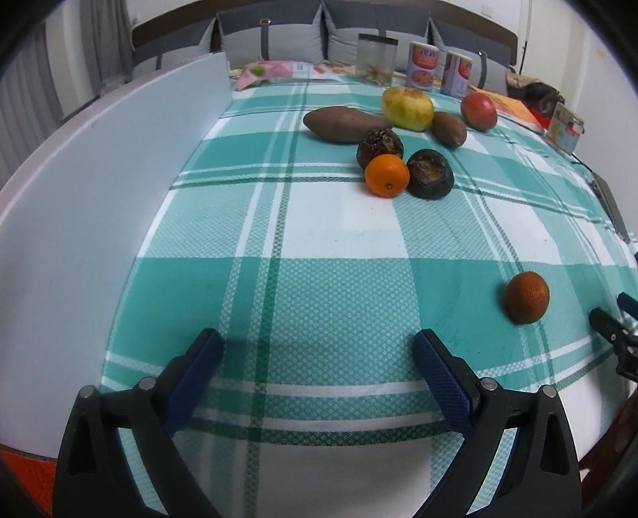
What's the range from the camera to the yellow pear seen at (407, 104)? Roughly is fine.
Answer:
22 cm.
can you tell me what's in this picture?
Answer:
a gripper reaches over a table with a checked cloth, where fruit, vegetables and a few cans and jars sit, with grey cushions behind.
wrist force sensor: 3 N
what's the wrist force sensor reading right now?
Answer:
3 newtons
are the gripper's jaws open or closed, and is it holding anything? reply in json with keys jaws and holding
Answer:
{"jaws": "open", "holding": null}
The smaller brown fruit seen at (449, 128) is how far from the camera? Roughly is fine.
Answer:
22 cm.
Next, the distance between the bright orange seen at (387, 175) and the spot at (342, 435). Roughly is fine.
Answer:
16 cm.
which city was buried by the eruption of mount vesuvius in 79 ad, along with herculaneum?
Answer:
pompeii was buried in that eruption.
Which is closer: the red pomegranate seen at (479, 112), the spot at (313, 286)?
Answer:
The spot at (313, 286).
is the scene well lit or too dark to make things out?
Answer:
it's well lit, with bright, fairly even light over the table.
